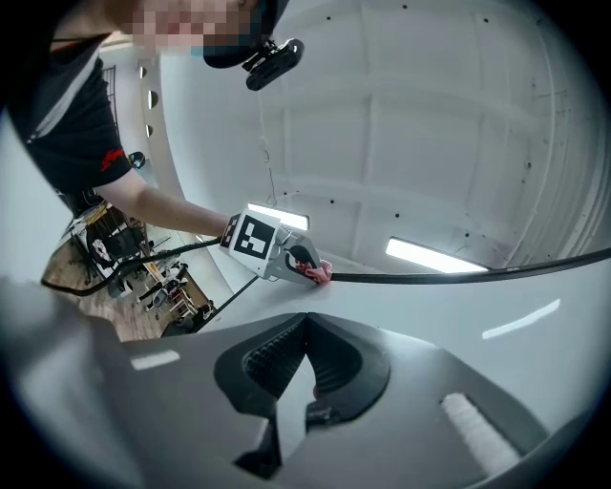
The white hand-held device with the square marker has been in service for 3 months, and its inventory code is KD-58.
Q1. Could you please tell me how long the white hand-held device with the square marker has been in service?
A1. It has been in service for 3 months.

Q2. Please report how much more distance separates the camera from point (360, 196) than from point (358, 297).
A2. 1.85 meters

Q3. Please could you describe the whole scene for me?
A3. This is a wide fisheye view from a gripper, whose dark jaws are at the bottom over a pale, shiny surface. A person in a dark short-sleeved top reaches in from the left, with a white device bearing a square black-and-white marker at their hand. Behind them are a cluttered room and a high white ceiling with bright lights.

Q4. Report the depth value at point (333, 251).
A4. 2.89 meters

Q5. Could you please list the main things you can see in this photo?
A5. A person, grippers, a black-and-white marker, a cable, ceiling lights

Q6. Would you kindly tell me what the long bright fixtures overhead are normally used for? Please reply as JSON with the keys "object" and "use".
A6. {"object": "ceiling light", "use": "lighting a room"}

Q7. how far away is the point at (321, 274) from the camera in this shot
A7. 0.29 meters

